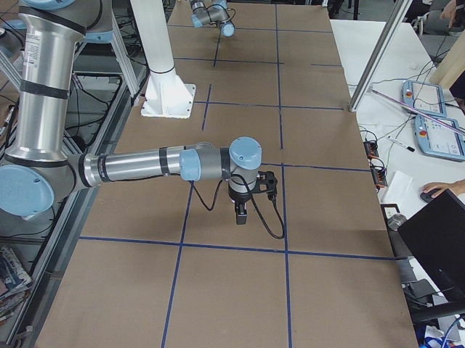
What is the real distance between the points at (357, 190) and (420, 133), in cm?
61.7
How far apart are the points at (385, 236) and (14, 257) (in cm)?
205.1
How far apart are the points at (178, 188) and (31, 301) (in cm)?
127.6
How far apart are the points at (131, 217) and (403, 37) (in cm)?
234.4
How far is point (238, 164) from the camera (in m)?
0.615
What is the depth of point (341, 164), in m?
1.243
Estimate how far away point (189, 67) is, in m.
1.669
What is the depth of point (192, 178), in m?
0.632
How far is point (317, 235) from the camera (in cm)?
105.0
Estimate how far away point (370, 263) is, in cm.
98.4
